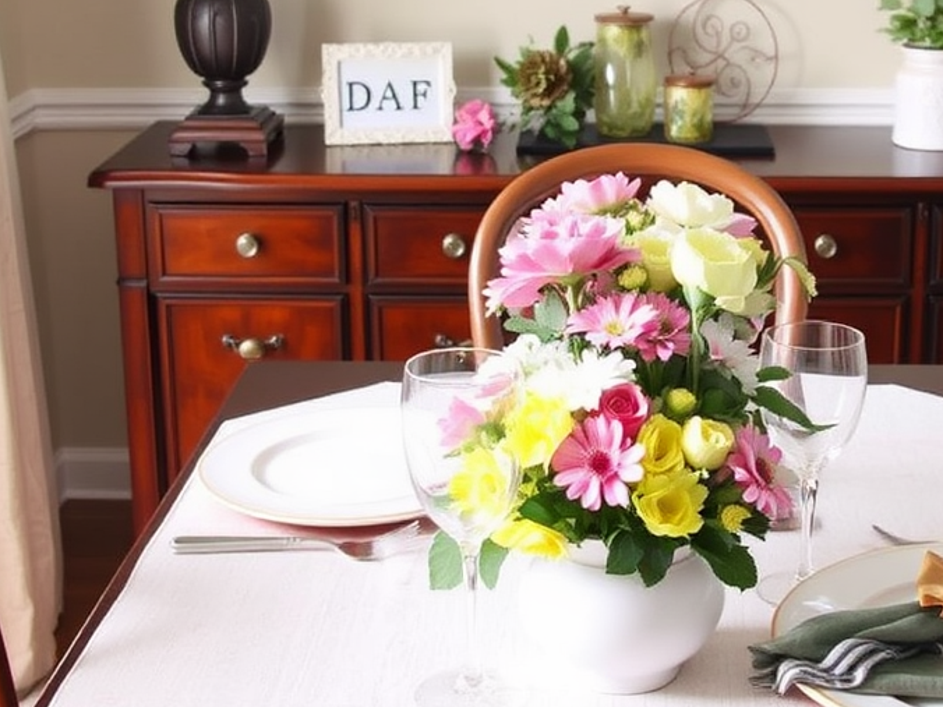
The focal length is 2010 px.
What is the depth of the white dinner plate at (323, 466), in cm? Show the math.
Edge pixels: (199, 478), (405, 460)
Real size ≈ 19.6 cm
Apparent size = √((405 - 199)² + (478 - 460)²) = 207 px
Depth = focal length × real size / apparent size = 2010 × 19.6 / 207 = 190.3 cm
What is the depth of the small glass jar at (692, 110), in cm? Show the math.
Edge pixels: (691, 73), (691, 146)
Real size ≈ 12.3 cm
Apparent size = 146 - 73 = 73 px
Depth = focal length × real size / apparent size = 2010 × 12.3 / 73 = 338.7 cm
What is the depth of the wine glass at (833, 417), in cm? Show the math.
Edge pixels: (784, 325), (779, 601)
Real size ≈ 21.4 cm
Apparent size = √((784 - 779)² + (601 - 325)²) = 276 px
Depth = focal length × real size / apparent size = 2010 × 21.4 / 276 = 155.8 cm
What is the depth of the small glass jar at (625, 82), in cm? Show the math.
Edge pixels: (625, 7), (625, 140)
Real size ≈ 22.0 cm
Apparent size = 140 - 7 = 133 px
Depth = focal length × real size / apparent size = 2010 × 22.0 / 133 = 332.5 cm
